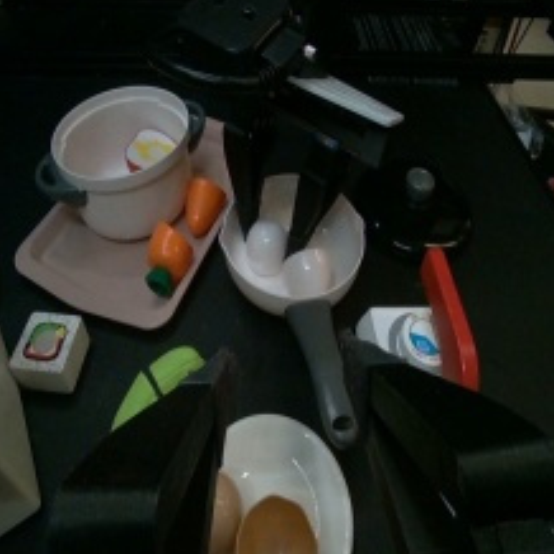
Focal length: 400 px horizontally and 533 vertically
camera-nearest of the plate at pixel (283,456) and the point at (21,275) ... The plate at pixel (283,456).
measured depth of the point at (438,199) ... 40.0 cm.
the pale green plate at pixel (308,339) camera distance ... Not in the image.
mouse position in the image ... Not visible.
